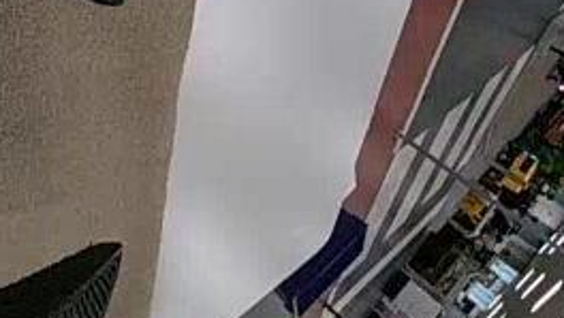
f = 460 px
Query: How far into the scene is point (342, 9), counting from the camera? Use millimetres. A rough figure will do. Number only.
Result: 467
Query: Quick one: depth of point (80, 3)? Use millimetres. A rough figure will do. Number only.
Result: 243
Query: Let me know how far beyond point (20, 235) point (201, 227) sits along the viewing direction. Use millimetres. A rough figure will do. Number only.
Result: 223
Query: How far away from the viewer does point (246, 65) sit? Use millimetres. A rough figure will do. Number only.
Result: 410
Query: Point (443, 48): more than 6000 millimeters from the lens or not? Yes or no?
Result: No
Query: distance from point (342, 9) to point (246, 65)? Use millimetres. A rough figure will do. Number only.
Result: 131
Query: Estimate the distance from the camera to point (530, 129). Use millimetres. A rough figure will do. Number only.
Result: 8755
